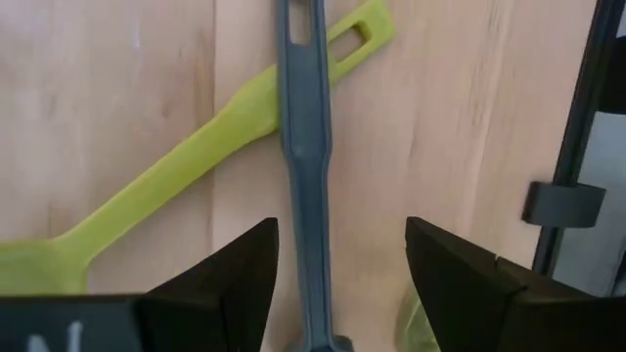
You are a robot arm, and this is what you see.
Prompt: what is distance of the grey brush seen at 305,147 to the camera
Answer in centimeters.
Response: 12.6

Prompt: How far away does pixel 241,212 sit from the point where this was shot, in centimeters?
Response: 13.8

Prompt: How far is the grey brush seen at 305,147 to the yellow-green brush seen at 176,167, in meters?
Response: 0.049

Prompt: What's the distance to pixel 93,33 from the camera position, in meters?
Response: 0.109

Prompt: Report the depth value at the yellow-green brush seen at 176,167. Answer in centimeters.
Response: 11.7

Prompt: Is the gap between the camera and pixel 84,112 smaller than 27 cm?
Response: Yes.

